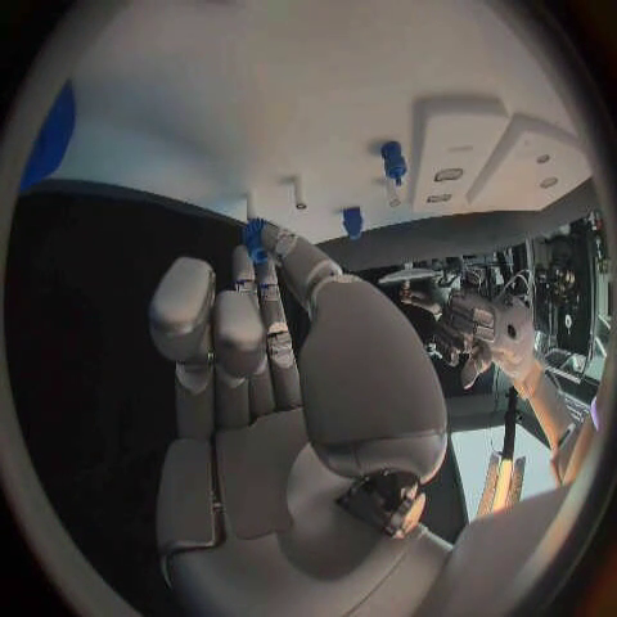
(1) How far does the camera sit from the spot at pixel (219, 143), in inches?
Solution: 2.8 inches.
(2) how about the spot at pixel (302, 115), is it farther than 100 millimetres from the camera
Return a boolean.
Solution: False
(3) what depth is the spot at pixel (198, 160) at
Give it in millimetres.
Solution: 76 millimetres.
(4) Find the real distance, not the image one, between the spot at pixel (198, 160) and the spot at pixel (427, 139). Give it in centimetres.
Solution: 13.0 centimetres.
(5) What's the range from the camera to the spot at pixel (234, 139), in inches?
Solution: 2.8 inches.
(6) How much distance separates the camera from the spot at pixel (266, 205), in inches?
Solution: 5.6 inches.
